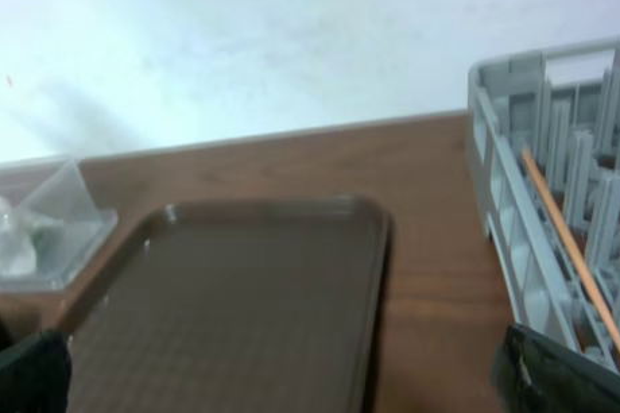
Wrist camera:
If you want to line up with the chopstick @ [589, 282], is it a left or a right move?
right

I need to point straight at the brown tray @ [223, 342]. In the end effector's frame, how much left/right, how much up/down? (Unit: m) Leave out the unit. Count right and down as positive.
[-0.045, 0.184]

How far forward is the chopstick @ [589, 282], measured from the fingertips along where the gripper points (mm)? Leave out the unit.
176

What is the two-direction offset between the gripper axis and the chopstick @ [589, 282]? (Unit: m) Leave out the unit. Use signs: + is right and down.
[0.213, 0.099]

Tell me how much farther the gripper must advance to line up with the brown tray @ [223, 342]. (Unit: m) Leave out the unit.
0.213

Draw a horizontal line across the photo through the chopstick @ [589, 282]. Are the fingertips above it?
no

